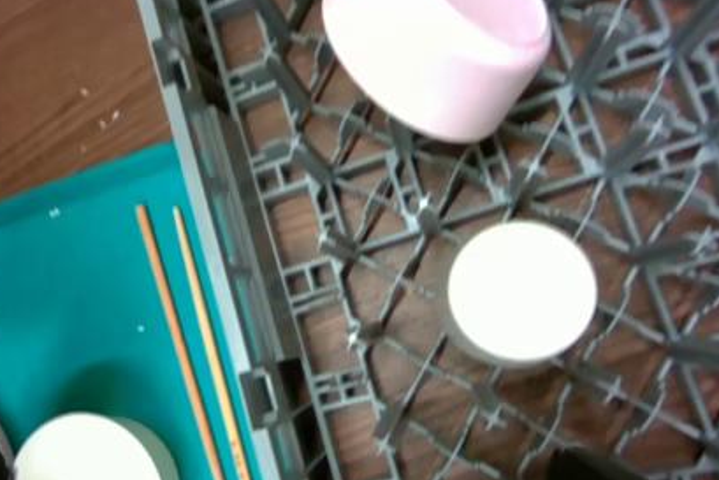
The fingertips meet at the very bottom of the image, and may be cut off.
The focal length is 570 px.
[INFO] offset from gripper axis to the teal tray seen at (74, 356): Left by 15.6 centimetres and down by 17.0 centimetres
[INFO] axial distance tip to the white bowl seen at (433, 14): 21.2 centimetres
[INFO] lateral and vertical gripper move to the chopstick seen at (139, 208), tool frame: Left by 10.4 centimetres and down by 6.4 centimetres
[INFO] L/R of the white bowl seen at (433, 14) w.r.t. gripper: Right
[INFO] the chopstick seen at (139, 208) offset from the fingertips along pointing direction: 32.8 centimetres
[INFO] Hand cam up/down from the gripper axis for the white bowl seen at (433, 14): Up
